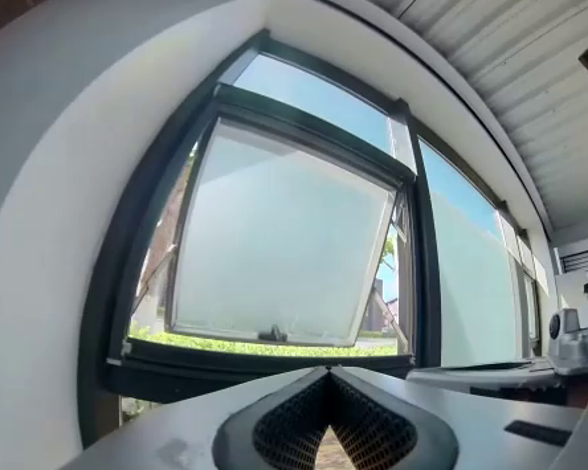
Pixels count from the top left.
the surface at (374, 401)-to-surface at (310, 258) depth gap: 74.9 cm
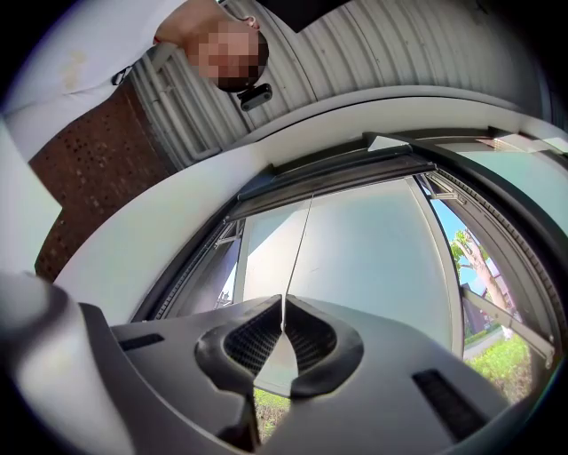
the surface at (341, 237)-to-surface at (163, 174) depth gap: 75.9 cm
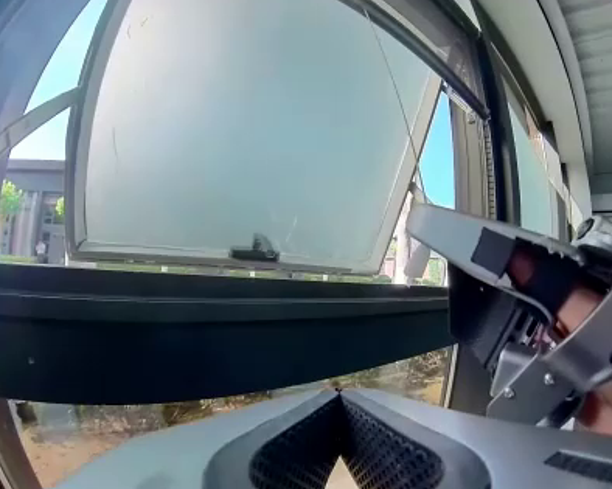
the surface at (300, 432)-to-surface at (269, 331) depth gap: 12.2 cm
